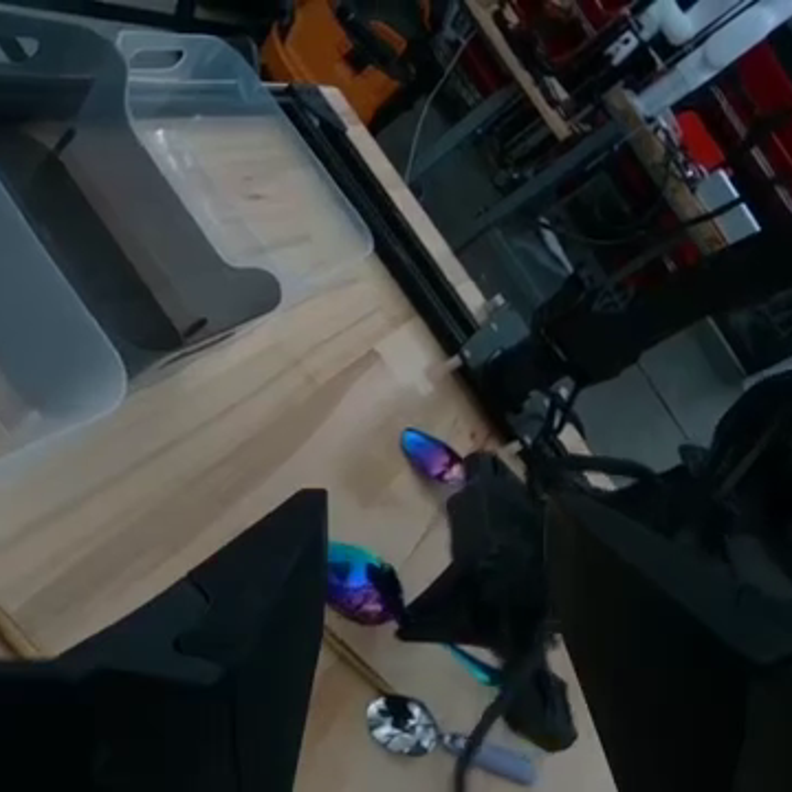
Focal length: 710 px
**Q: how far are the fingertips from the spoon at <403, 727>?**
approx 37.6 cm

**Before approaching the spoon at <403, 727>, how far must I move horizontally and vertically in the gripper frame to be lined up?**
right: 0.3 cm, then down: 28.3 cm

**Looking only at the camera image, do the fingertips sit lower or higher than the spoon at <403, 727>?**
higher

